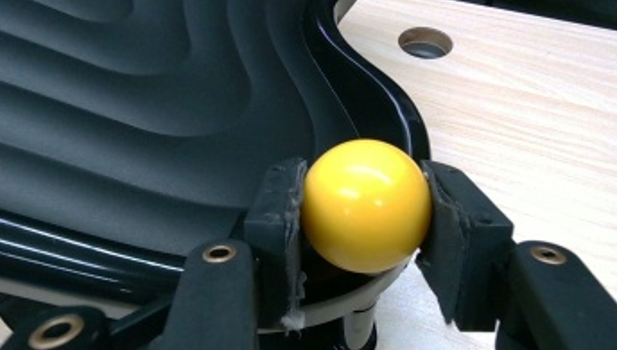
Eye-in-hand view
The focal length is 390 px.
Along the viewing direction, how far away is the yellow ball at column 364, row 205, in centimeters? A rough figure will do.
~9cm
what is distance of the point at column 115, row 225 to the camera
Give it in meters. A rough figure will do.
~0.10m
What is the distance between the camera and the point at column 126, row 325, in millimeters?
~66mm
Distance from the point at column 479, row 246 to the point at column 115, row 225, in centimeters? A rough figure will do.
~9cm
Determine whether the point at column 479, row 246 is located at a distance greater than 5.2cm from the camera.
yes
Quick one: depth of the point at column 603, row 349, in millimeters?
~49mm
